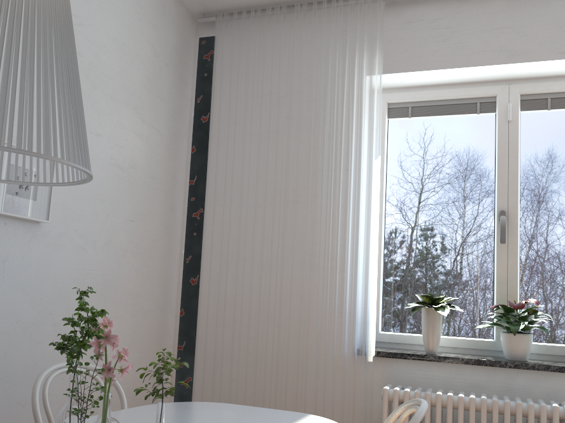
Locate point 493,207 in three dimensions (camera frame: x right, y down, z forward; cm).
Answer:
(116, -2, 312)

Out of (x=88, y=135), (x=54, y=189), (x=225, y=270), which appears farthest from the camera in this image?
(x=225, y=270)

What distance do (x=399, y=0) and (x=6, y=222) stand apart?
7.73 ft

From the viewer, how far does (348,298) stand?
9.68ft

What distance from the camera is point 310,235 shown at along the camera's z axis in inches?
122

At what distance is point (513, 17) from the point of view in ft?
9.82

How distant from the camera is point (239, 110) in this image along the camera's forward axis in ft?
10.9

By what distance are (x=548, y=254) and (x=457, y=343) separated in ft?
2.21

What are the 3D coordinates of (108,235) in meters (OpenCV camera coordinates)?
(-0.85, 0.12, 2.75)

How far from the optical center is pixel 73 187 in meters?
2.52

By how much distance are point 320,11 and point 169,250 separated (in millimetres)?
1630

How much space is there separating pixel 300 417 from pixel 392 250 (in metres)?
1.51

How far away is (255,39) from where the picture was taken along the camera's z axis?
338 cm

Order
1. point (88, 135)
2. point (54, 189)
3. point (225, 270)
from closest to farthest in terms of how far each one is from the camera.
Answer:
point (54, 189) → point (88, 135) → point (225, 270)

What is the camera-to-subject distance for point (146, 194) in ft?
10.1

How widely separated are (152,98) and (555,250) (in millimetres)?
2316

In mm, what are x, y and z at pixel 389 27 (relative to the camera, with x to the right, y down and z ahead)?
(597, -1027, 3205)

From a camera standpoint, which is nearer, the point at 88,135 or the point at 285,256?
the point at 88,135

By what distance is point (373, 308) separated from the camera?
9.52 ft

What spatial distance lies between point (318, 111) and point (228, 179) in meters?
0.65

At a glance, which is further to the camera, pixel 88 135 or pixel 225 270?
pixel 225 270

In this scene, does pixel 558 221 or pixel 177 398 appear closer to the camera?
pixel 558 221

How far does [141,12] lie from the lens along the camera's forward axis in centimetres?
304
